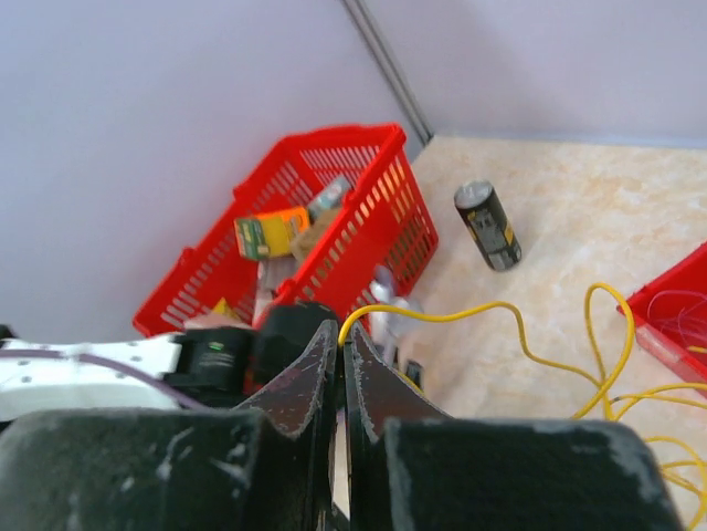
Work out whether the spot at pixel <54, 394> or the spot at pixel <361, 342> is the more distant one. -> The spot at pixel <54, 394> is the more distant one.
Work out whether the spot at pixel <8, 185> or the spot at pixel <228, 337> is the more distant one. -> The spot at pixel <8, 185> is the more distant one.
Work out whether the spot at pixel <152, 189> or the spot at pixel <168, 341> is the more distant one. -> The spot at pixel <152, 189> is the more distant one.
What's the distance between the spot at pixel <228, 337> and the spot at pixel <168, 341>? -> I'd say 0.059 meters.
